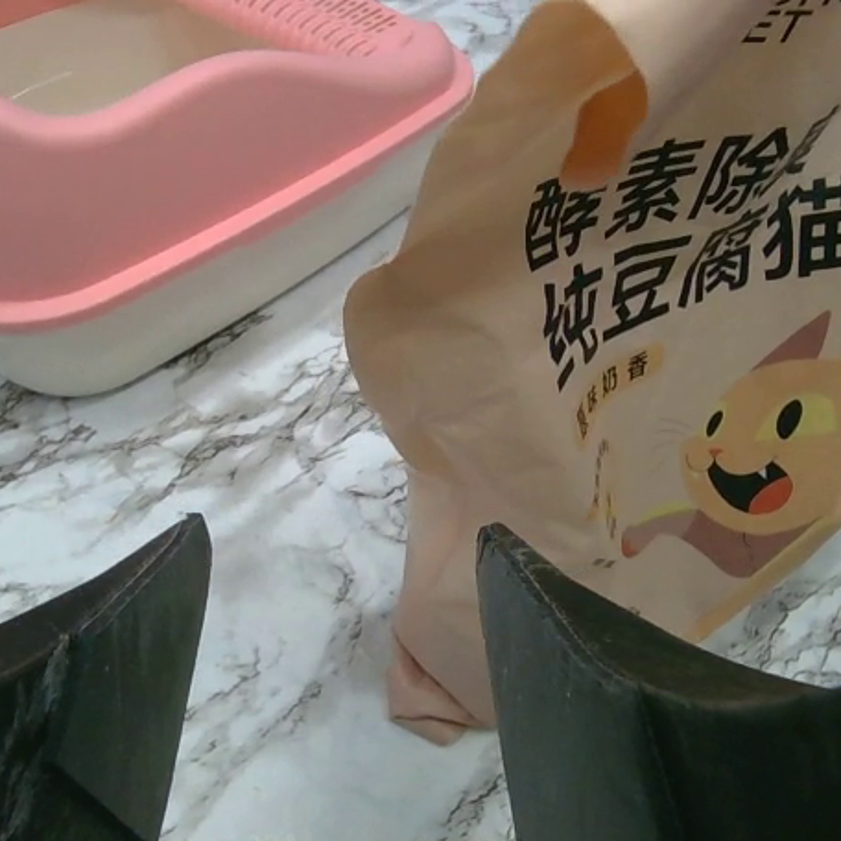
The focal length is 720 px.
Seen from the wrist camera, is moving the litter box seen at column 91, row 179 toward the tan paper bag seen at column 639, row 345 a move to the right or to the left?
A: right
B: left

A

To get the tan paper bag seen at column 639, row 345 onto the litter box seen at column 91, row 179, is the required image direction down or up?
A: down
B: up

B

